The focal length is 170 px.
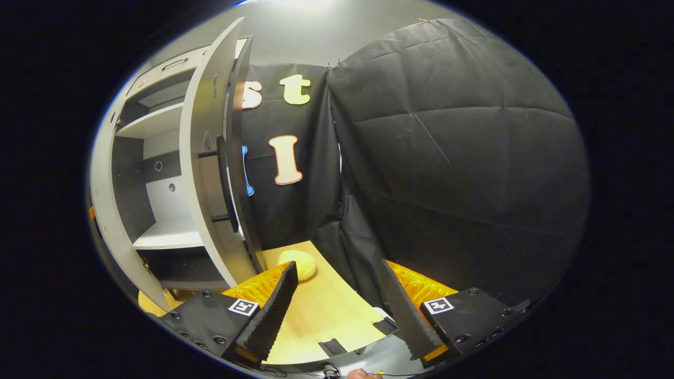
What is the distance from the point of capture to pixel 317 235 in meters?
1.133

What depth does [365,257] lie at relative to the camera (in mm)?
1006

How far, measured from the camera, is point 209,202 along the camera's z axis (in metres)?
0.181

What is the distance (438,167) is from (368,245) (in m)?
0.719

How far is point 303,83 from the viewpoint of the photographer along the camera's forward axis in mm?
900

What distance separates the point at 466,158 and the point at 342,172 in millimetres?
781

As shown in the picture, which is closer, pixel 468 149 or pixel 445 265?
pixel 468 149

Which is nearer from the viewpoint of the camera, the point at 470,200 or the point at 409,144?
the point at 470,200

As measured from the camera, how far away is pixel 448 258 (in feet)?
1.644

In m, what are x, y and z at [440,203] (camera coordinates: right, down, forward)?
(0.356, 0.040, 0.500)

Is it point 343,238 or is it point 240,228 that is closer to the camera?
point 240,228

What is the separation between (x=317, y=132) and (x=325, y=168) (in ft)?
0.903

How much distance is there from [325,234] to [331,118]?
89.8 cm

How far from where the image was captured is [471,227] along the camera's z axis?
0.409 metres

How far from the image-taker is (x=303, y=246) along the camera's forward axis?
94.8 centimetres

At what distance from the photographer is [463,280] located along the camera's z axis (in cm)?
43.1

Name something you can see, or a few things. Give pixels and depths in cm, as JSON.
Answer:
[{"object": "wooden table", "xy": [326, 316], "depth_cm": 43.6}]

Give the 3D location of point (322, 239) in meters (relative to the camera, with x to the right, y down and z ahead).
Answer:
(-0.108, 0.370, 1.131)
